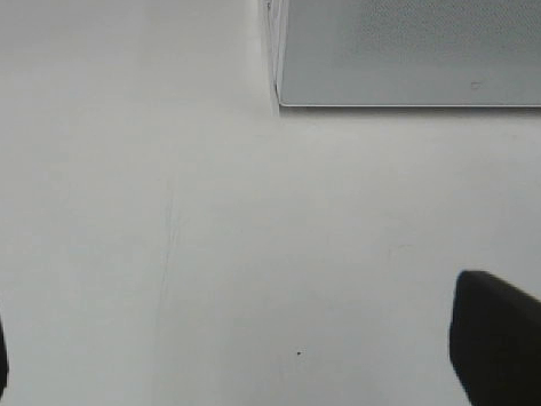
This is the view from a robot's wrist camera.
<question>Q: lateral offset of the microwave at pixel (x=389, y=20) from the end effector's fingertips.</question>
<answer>13.2 cm to the right.</answer>
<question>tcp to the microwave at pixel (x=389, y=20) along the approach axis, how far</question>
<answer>36.6 cm.</answer>
